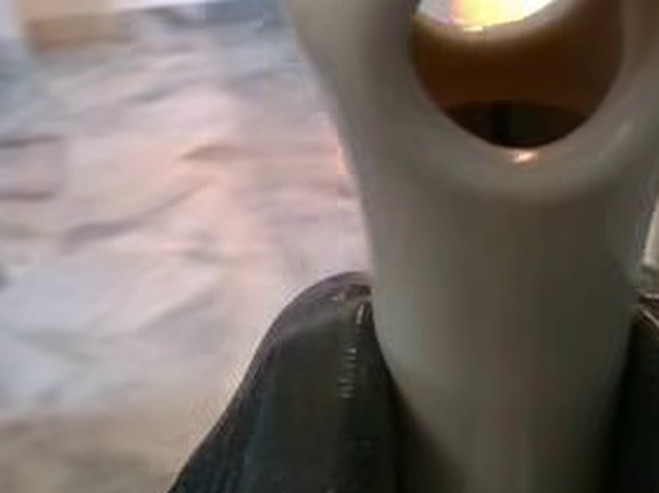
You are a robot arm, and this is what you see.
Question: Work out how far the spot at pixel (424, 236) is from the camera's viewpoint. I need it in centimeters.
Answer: That's 6.5 centimeters.

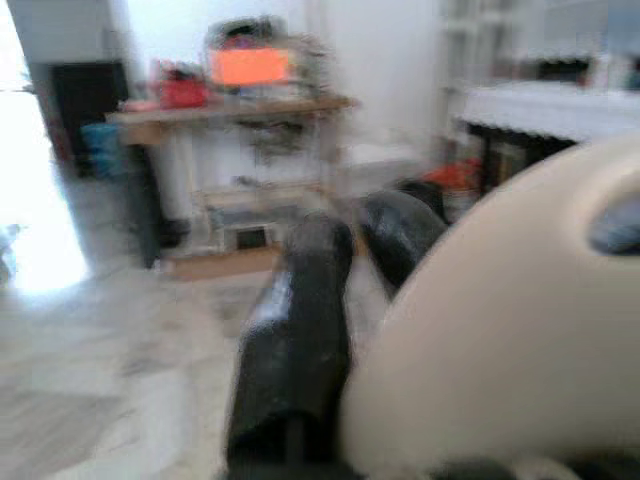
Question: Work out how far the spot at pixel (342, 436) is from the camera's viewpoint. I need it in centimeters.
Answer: That's 9.6 centimeters.

